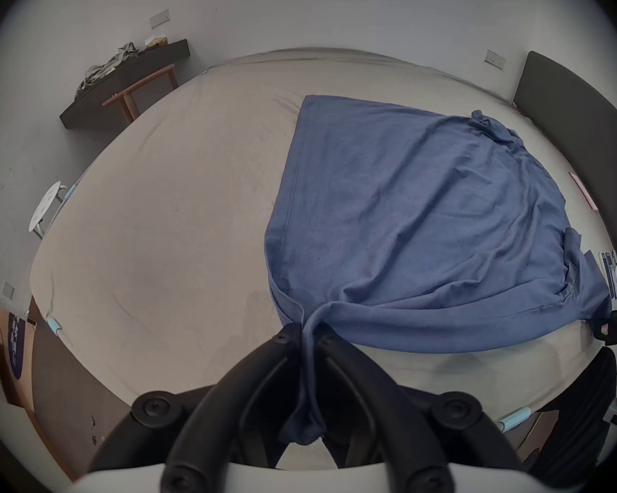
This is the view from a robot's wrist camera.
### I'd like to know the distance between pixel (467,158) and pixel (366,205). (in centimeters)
Around 24.2 cm.

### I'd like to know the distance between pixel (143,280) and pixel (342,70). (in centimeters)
Around 82.5 cm.

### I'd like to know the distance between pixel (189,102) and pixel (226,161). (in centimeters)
Around 42.2 cm.

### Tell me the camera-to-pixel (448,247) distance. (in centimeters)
18.3 cm from the camera.

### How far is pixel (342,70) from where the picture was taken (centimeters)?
Close to 55.2 cm.

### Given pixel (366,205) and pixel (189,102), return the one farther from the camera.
The farther one is pixel (189,102).

